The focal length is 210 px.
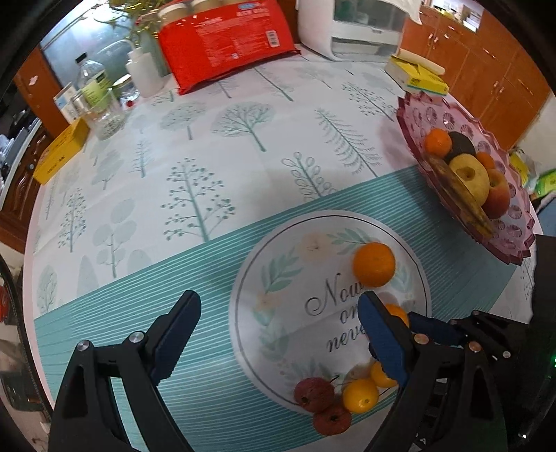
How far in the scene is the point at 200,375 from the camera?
159 mm

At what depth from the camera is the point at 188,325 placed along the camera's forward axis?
0.094 meters

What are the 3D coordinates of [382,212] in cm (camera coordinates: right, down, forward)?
(11.7, -2.6, 21.5)

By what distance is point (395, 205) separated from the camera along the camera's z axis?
0.716 feet

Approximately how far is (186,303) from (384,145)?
0.299m

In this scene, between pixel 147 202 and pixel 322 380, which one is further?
pixel 147 202

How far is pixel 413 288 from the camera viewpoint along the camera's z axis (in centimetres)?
18.2

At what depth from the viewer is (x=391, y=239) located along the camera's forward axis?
204 millimetres

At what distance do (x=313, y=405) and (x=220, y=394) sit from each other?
86 mm

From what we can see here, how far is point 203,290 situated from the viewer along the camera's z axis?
0.191 metres

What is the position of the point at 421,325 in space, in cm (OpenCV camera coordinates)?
(12.4, 7.7, 14.0)

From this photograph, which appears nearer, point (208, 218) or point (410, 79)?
point (208, 218)

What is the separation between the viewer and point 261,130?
267mm

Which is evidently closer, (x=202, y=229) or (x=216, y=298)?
(x=216, y=298)

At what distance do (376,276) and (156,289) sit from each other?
0.210 meters

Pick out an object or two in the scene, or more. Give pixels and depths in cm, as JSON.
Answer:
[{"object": "worktop", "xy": [208, 146], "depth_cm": 25.9}]

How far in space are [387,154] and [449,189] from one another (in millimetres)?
108

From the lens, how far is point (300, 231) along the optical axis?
0.688 ft
